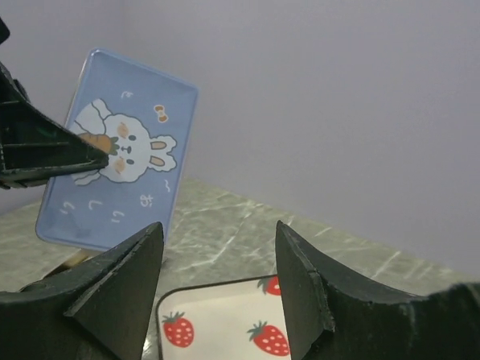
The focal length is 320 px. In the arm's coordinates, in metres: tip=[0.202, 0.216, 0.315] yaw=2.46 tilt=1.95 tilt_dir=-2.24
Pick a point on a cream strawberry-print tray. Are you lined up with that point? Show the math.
Cream strawberry-print tray: pixel (231, 342)
Where the gripper would land if it went straight down: below the image
Gap right in the image ≈ 0.018 m
Gap up in the image ≈ 0.169 m
Image right, in the arm's axes = (cos(yaw), sin(yaw)) = (cos(2.46), sin(2.46)) = (-0.777, 0.630)
Image up, in the arm's axes = (-sin(yaw), cos(yaw)) = (-0.630, -0.777)
Move = gap right · image right + gap up · image up = 0.018 · (-0.777, 0.630) + 0.169 · (-0.630, -0.777) = (-0.120, -0.120) m
Target = tip + move = (0.202, 0.216) + (-0.120, -0.120) = (0.082, 0.096) m
Length of the move = √((-0.120)² + (-0.120)²) = 0.170 m
Lined up (within 0.02 m)? 0.170 ≥ 0.02, so no
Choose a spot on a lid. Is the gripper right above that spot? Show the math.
Lid: pixel (118, 173)
Where the gripper would land if it went straight down: below the image
Gap right in the image ≈ -0.098 m
Gap up in the image ≈ 0.146 m
Image right, in the arm's axes = (cos(yaw), sin(yaw)) = (cos(2.46), sin(2.46)) = (-0.777, 0.630)
Image up, in the arm's axes = (-sin(yaw), cos(yaw)) = (-0.630, -0.777)
Move = gap right · image right + gap up · image up = -0.098 · (-0.777, 0.630) + 0.146 · (-0.630, -0.777) = (-0.016, -0.175) m
Target = tip + move = (0.202, 0.216) + (-0.016, -0.175) = (0.186, 0.041) m
Length of the move = √((-0.016)² + (-0.175)²) = 0.176 m
Lined up (within 0.02 m)? 0.176 ≥ 0.02, so no
